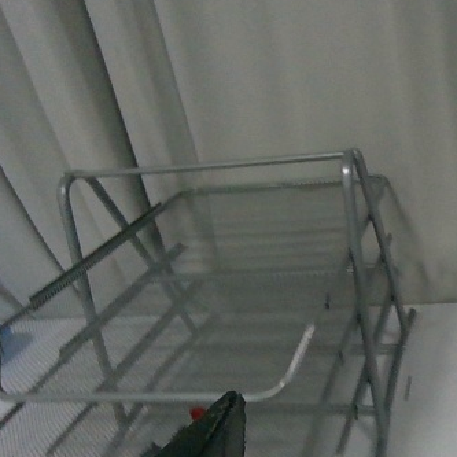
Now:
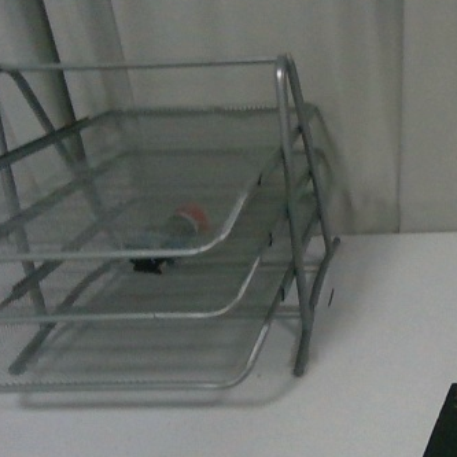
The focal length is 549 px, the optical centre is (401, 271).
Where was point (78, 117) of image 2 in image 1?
[151, 202]
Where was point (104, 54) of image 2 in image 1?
[173, 140]
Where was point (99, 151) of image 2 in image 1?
[173, 235]
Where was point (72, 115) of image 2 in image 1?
[145, 201]
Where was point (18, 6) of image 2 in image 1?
[92, 103]
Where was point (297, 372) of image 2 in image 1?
out of view
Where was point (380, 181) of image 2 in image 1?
out of view
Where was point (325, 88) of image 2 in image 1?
[397, 162]
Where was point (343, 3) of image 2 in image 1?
[413, 75]
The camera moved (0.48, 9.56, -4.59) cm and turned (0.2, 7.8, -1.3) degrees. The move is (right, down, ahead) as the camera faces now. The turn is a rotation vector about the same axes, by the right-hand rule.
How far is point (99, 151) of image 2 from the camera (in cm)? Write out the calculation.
Same point in image 1: (173, 235)
Lens distortion: small
With the camera's turn undone = (173, 235) rotated by (-0.2, -7.8, 1.3) degrees = (81, 228)
Shift in y = 228 - 151 = 77 px
Pixels from centre = 228 - 271 = -43 px
Depth = (focal length * move down - pixels from centre * move ahead) / shift = (549 * 9.56 - (-43) * (-4.59)) / 77 = (5248.44 - 197.37) / 77 = 5051.07 / 77 = 65.6 cm
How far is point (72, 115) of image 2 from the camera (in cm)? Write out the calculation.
Same point in image 1: (145, 201)
Lens distortion: too large to triangulate
Estimated depth: about 63.7 cm
